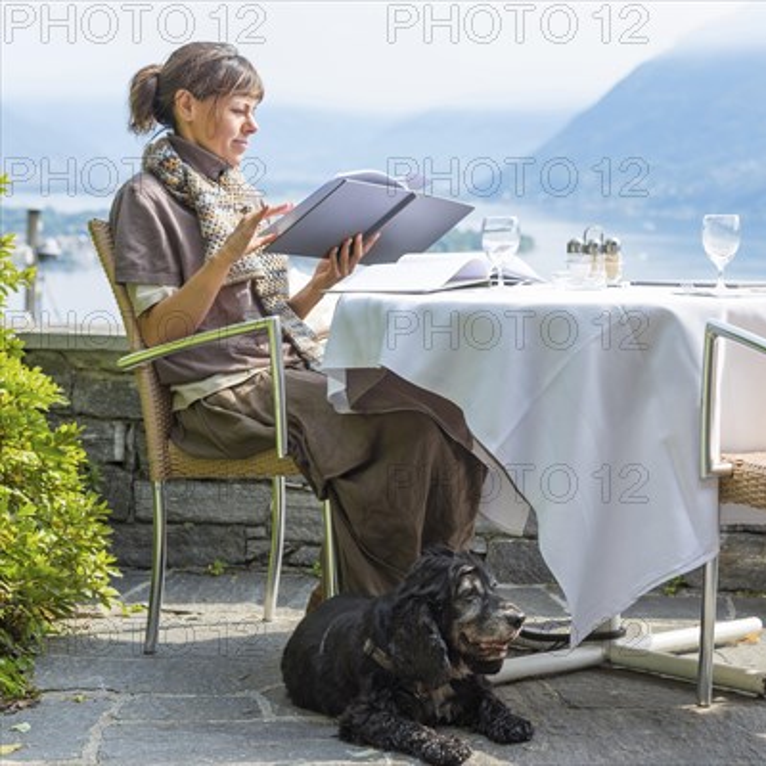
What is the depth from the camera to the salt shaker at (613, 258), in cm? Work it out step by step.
Edges: (611, 237), (613, 285)
True span parallel to the image plane ≈ 9.7 cm
Apparent span = sqrt((613 - 611)^2 + (285 - 237)^2) = 48 px
Focal length ≈ 1490 px
Depth = focal length * true span / apparent span = 1490 * 9.7 / 48 = 301.1 cm
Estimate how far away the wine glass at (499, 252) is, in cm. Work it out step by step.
Edges: (500, 216), (500, 286)
True span parallel to the image plane ≈ 13.3 cm
Apparent span = 286 - 216 = 70 px
Depth = focal length * true span / apparent span = 1490 * 13.3 / 70 = 283.1 cm
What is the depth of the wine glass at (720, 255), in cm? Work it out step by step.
Edges: (721, 213), (721, 289)
True span parallel to the image plane ≈ 14.5 cm
Apparent span = 289 - 213 = 76 px
Depth = focal length * true span / apparent span = 1490 * 14.5 / 76 = 284.3 cm
